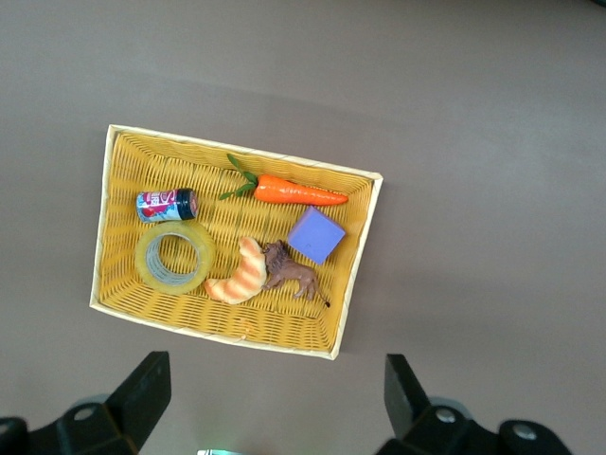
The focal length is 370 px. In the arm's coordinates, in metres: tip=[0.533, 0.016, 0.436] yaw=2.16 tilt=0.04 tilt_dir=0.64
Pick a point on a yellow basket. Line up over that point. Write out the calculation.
Yellow basket: pixel (237, 152)
Going straight down, the gripper lands at: (294, 230)
Gap right in the image ≈ -0.079 m
Gap up in the image ≈ 0.113 m
Image right, in the arm's axes = (cos(yaw), sin(yaw)) = (cos(2.16), sin(2.16)) = (-0.556, 0.831)
Image up, in the arm's axes = (-sin(yaw), cos(yaw)) = (-0.831, -0.556)
Move = gap right × image right + gap up × image up = -0.079 × (-0.556, 0.831) + 0.113 × (-0.831, -0.556) = (-0.050, -0.128) m
Target = tip + move = (0.533, 0.016) + (-0.050, -0.128) = (0.483, -0.112) m
Length of the move = √((-0.050)² + (-0.128)²) = 0.137 m
Lined up before the move (within 0.02 m)? 0.137 ≥ 0.02, so no
